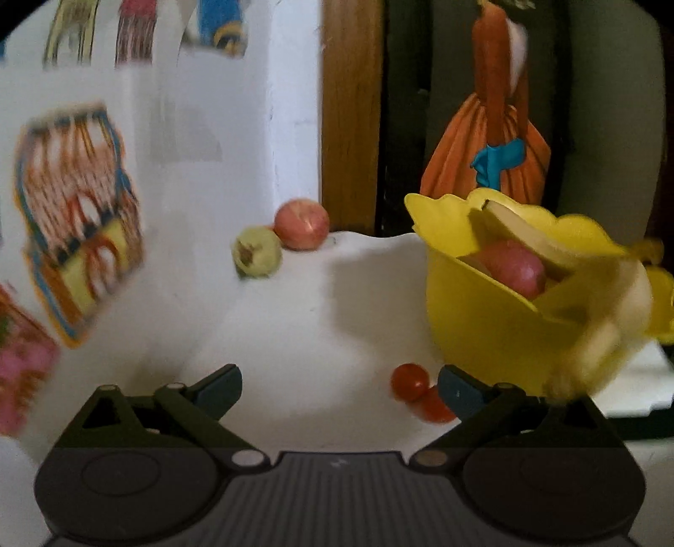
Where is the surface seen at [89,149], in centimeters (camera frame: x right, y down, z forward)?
(-12.1, -7.0, 10.3)

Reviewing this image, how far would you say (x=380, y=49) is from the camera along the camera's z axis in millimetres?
308

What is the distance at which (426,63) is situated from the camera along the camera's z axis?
1.661 feet

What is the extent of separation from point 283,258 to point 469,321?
0.822ft

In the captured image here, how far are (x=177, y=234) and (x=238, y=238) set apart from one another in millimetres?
107

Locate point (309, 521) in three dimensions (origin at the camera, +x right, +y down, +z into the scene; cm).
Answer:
(-0.5, 3.7, 4.0)

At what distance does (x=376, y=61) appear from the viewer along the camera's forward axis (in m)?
0.316

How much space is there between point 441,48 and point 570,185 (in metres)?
0.969

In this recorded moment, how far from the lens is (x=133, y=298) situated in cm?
15.3

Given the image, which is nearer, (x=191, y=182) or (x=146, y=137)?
(x=146, y=137)

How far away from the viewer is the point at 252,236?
30.5cm

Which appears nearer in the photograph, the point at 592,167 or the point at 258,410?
the point at 258,410

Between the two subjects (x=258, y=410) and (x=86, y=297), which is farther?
(x=258, y=410)

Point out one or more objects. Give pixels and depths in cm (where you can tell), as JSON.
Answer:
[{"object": "yellow bowl", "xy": [484, 311]}, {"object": "green fruit", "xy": [255, 251], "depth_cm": 30.0}, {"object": "red apple", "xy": [301, 224], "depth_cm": 35.4}, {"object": "brown wooden post", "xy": [349, 113], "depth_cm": 35.4}]

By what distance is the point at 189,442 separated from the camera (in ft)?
0.200

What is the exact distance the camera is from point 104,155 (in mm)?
115

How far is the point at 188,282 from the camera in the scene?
222 millimetres

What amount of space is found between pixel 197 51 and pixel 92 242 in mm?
173
